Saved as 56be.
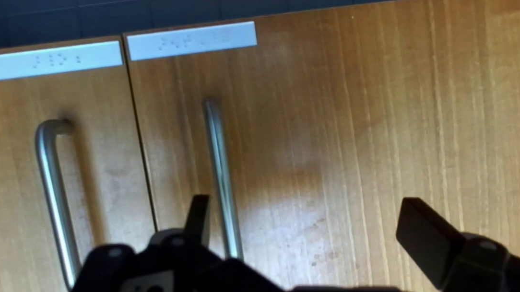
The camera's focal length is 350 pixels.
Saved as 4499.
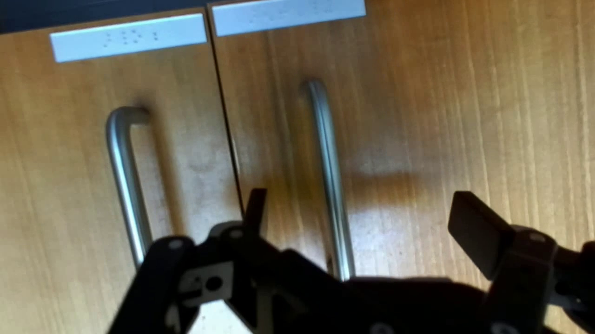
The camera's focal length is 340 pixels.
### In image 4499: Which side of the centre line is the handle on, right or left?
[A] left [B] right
A

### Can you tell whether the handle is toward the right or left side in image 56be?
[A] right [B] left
B

